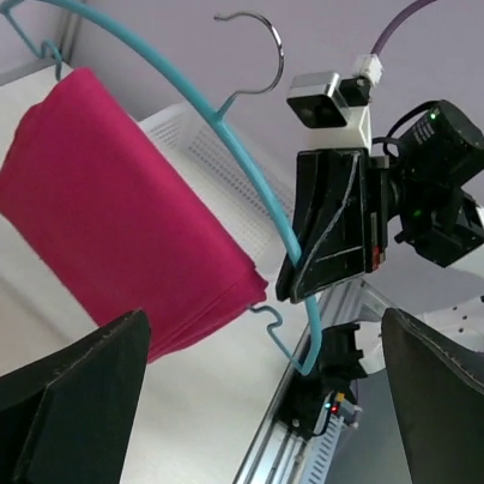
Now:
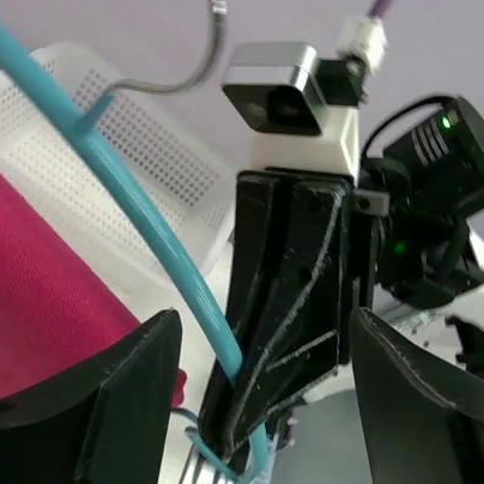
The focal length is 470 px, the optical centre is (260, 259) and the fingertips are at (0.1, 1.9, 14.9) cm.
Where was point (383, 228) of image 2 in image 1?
[396, 187]
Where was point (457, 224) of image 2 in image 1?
[452, 188]
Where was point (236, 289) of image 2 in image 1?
[298, 215]
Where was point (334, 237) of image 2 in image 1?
[356, 182]
